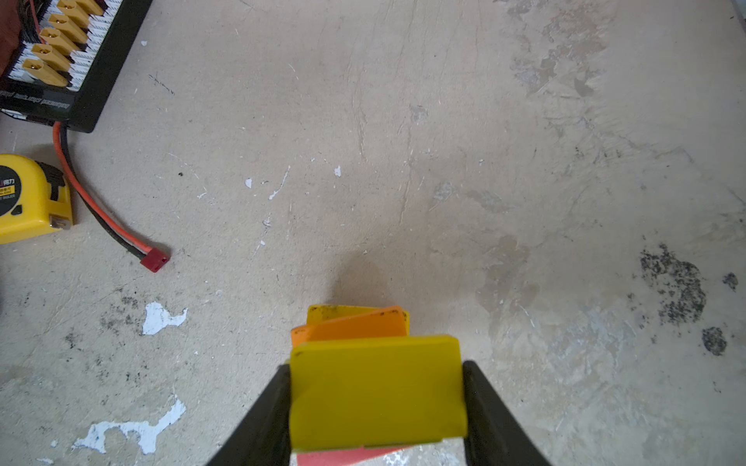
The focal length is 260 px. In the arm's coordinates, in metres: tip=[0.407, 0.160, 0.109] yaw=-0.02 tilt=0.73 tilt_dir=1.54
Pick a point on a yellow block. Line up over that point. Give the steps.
Yellow block: pixel (377, 392)
Spot straight below the gripper: (369, 381)
Gap right in the picture ≈ 0.002 m
Gap up in the picture ≈ -0.001 m
Picture right, in the arm's axes = (cos(yaw), sin(yaw)) = (cos(-0.02), sin(-0.02)) = (1.000, -0.020)
Picture up, in the arm's axes = (-sin(yaw), cos(yaw)) = (0.020, 1.000)
Move = gap right × picture right + gap up × picture up = 0.002 × (1.000, -0.020) + (-0.001) × (0.020, 1.000) = (0.002, -0.001) m
New position = tip + move = (0.407, 0.160) + (0.002, -0.001) = (0.409, 0.159) m
Distance to move = √(0.002² + (-0.001)²) = 0.002 m
Lined up to begin with (within 0.02 m)? 0.002 < 0.02, so yes
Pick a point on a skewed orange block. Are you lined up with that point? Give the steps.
Skewed orange block: pixel (384, 322)
Spot straight below the gripper: (369, 381)
Gap right in the picture ≈ 0.008 m
Gap up in the picture ≈ 0.017 m
Picture right, in the arm's axes = (cos(yaw), sin(yaw)) = (cos(-0.02), sin(-0.02)) = (1.000, -0.020)
Picture up, in the arm's axes = (-sin(yaw), cos(yaw)) = (0.020, 1.000)
Move = gap right × picture right + gap up × picture up = 0.008 × (1.000, -0.020) + 0.017 × (0.020, 1.000) = (0.008, 0.017) m
New position = tip + move = (0.407, 0.160) + (0.008, 0.017) = (0.415, 0.177) m
Distance to move = √(0.008² + 0.017²) = 0.019 m
Lined up (within 0.02 m)? 0.019 < 0.02, so yes
